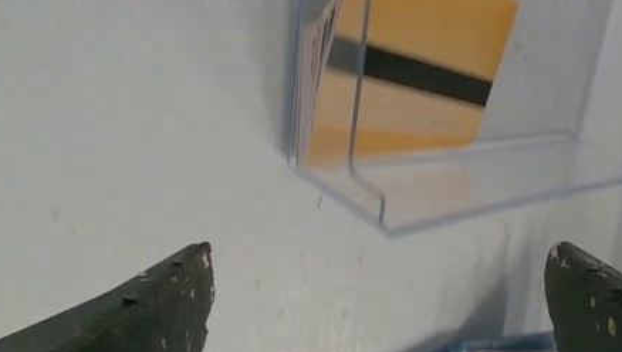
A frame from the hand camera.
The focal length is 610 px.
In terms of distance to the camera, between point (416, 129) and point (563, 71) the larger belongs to point (563, 71).
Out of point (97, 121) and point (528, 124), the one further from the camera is point (528, 124).
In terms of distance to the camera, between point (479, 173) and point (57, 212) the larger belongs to point (479, 173).
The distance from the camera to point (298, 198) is 24.9 cm.
